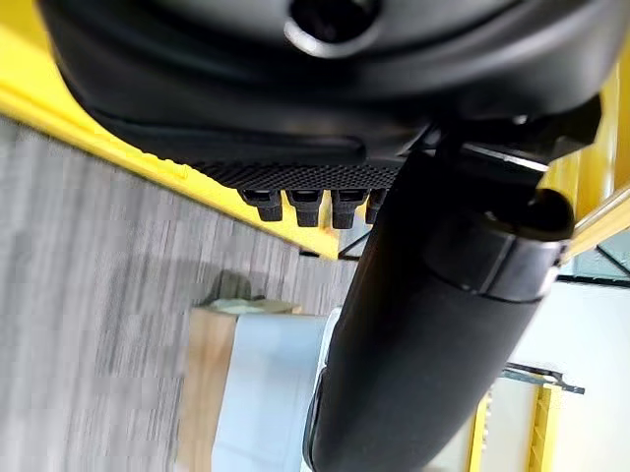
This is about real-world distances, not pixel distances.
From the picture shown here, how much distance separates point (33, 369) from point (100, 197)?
14.06 inches

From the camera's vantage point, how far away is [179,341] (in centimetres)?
80.1

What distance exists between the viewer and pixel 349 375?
6.6 cm

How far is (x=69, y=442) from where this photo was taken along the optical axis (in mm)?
623

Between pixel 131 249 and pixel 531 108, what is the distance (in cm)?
81.2

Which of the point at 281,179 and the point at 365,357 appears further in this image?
the point at 281,179

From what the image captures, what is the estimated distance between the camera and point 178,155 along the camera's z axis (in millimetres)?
61

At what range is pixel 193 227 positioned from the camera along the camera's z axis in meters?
0.804

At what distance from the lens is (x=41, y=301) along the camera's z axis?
57.4cm

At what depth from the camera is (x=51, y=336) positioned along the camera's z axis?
59.0 centimetres

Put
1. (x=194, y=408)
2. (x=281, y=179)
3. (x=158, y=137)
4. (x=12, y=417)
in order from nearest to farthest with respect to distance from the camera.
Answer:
(x=158, y=137), (x=281, y=179), (x=12, y=417), (x=194, y=408)

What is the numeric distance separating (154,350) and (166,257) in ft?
0.774

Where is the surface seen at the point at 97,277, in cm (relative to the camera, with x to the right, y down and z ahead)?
(-49.8, 6.2, 64.6)

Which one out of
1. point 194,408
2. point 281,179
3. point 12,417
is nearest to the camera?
point 281,179

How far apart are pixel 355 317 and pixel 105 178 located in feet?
2.512

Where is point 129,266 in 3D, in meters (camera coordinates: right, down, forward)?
(-0.462, 0.042, 0.694)

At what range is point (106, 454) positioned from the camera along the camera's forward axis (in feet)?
2.250

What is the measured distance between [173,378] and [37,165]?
568 mm

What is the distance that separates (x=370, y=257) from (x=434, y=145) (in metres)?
0.024

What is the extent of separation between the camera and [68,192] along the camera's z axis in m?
0.590

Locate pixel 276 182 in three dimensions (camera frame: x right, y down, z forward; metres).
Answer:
(-0.016, -0.020, 0.089)

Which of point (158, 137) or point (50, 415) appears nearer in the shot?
point (158, 137)
